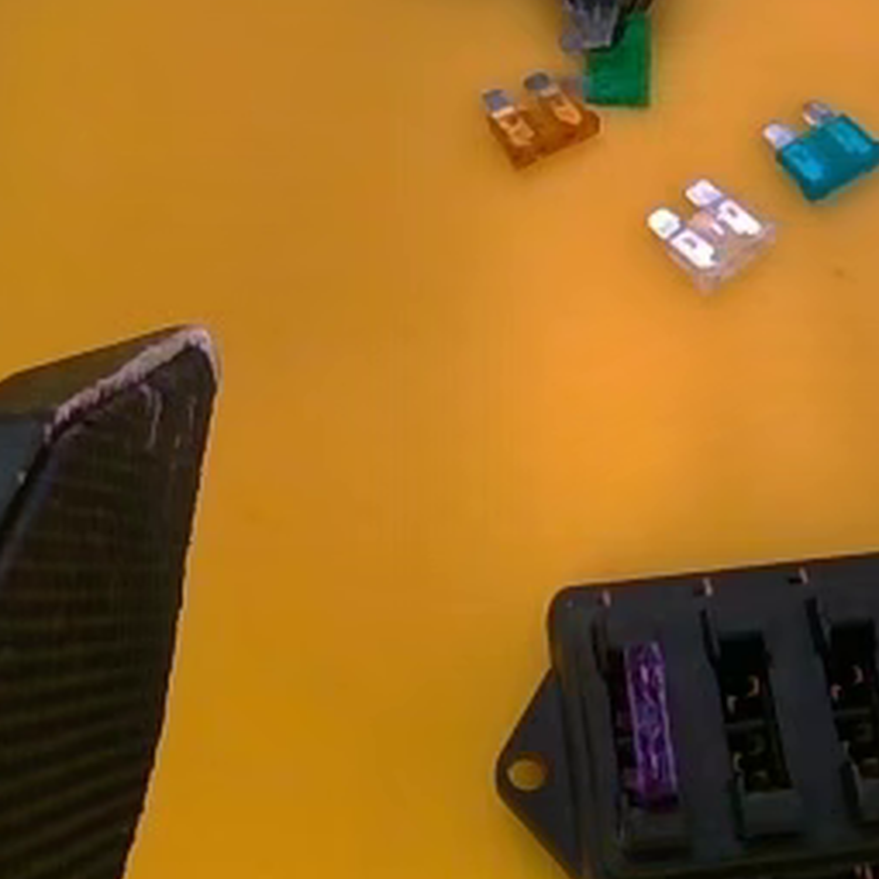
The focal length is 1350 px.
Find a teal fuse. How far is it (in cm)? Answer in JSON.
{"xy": [835, 153], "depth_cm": 25.0}
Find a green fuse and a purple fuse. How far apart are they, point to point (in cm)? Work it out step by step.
Green fuse: at (618, 67), depth ≈ 26.0 cm
Purple fuse: at (642, 660), depth ≈ 17.2 cm
Gap in the image plane ≈ 8.8 cm
Depth gap = 26.0 - 17.2 = 8.8 cm
Straight-line distance = sqrt(gap in the image plane^2 + depth gap^2) = sqrt(8.8^2 + 8.8^2) = 12.4 cm
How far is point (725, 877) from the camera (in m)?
0.166
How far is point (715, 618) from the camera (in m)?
0.179
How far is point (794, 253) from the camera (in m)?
0.244
